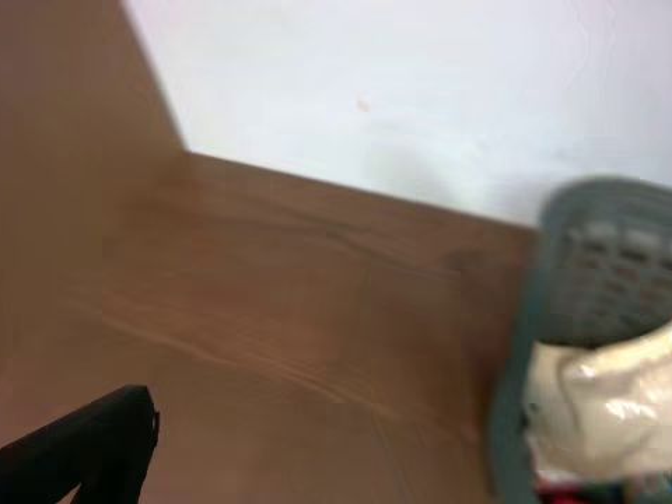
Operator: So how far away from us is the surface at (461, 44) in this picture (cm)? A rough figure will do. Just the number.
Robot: 52
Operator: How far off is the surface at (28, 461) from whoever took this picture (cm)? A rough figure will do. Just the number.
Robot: 7
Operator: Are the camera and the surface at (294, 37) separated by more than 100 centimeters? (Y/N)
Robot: N
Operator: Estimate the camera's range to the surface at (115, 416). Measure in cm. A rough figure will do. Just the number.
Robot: 9
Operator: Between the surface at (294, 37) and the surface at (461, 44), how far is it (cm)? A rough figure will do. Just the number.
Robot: 22
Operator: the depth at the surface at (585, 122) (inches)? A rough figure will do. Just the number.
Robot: 21
